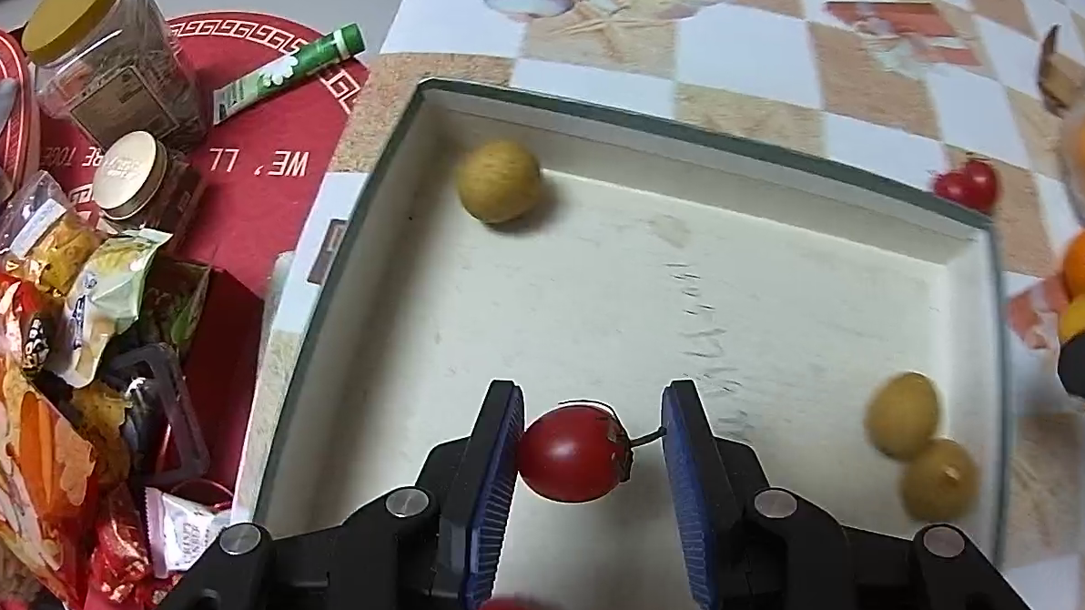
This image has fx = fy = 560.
1. Tell me the width of the tan fruit at (499, 180) in the real world.
About 2.8 cm
2. Which of the red cherry tomato at (570, 452) and the white tray at (679, 141) is at the front, depth-wise?
The red cherry tomato
3. Measure the straight-line distance from the red cherry tomato at (570, 452) to the white tray at (679, 141).
About 10.5 cm
